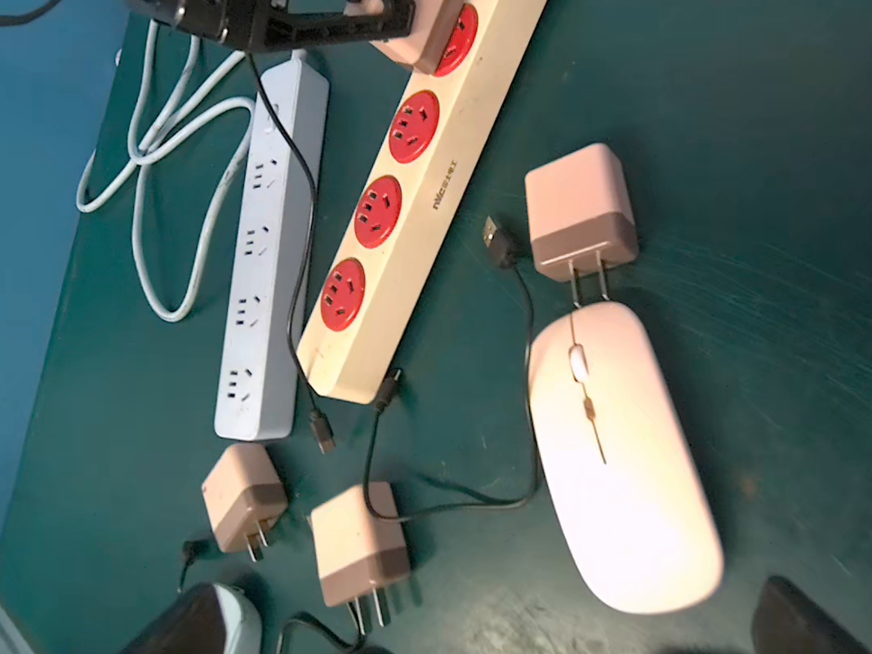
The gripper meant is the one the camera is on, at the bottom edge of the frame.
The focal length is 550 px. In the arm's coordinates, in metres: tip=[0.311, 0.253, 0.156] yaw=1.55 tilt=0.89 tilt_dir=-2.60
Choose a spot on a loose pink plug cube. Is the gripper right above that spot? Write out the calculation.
Loose pink plug cube: at (580, 210)
Where the gripper would land: (668, 551)
Gap right in the image ≈ -0.024 m
Gap up in the image ≈ 0.125 m
Image right, in the arm's axes = (cos(yaw), sin(yaw)) = (cos(1.55), sin(1.55)) = (0.021, 1.000)
Image up, in the arm's axes = (-sin(yaw), cos(yaw)) = (-1.000, 0.021)
Move = gap right * image right + gap up * image up = -0.024 * (0.021, 1.000) + 0.125 * (-1.000, 0.021) = (-0.126, -0.021) m
Target = tip + move = (0.311, 0.253) + (-0.126, -0.021) = (0.185, 0.232) m
Distance to move = sqrt((-0.126)^2 + (-0.021)^2) = 0.128 m
Lined up (within 0.02 m)? 0.128 >= 0.02, so no
